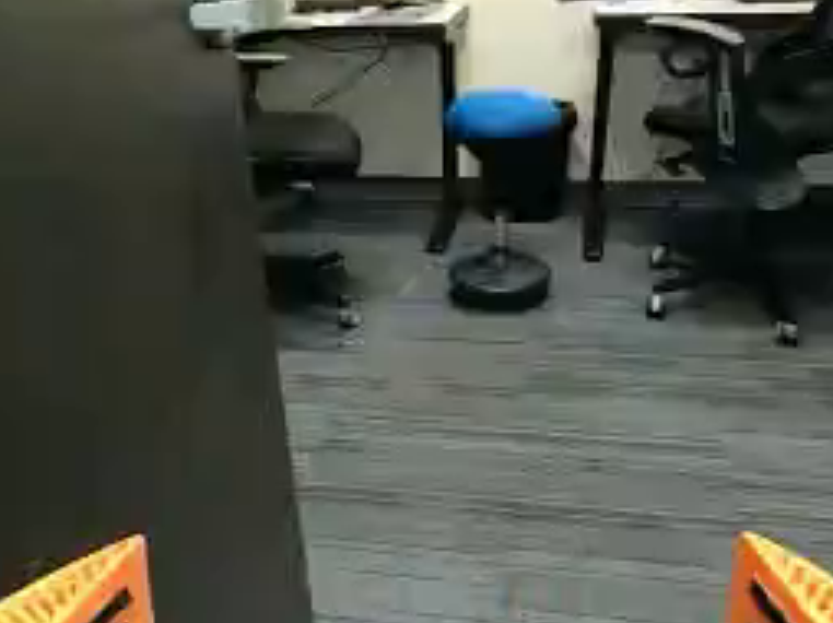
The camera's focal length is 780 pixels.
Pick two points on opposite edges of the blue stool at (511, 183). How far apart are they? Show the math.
Actual span ≈ 63.8 cm
Edge pixels: (511, 93), (511, 309)
Apparent span = 309 − 93 = 216 px
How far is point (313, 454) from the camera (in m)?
1.815
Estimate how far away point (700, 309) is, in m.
2.382
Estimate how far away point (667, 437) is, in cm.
181.8
